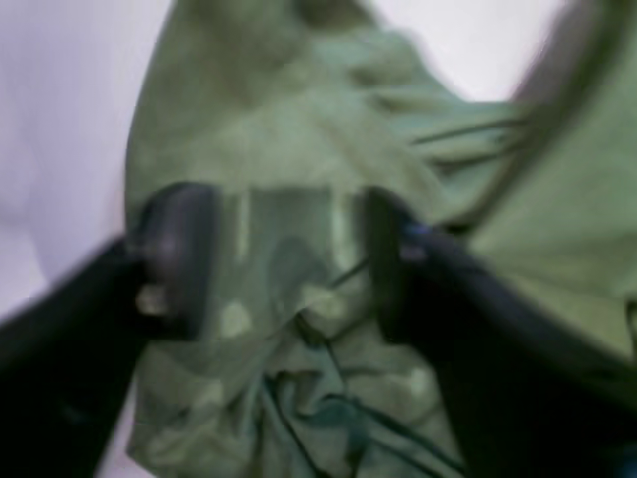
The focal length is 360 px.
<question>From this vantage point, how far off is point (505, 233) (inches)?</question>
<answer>About 6.0 in from the camera.</answer>
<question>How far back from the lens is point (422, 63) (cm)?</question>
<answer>Roughly 17.1 cm from the viewpoint.</answer>
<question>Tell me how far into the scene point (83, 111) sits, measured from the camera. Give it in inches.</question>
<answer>Point (83, 111) sits about 7.9 in away.</answer>
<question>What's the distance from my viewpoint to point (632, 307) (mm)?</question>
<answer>160 mm, roughly.</answer>
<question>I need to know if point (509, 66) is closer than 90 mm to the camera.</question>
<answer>Nope.</answer>
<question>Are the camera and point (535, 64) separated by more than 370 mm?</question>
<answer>Nope.</answer>
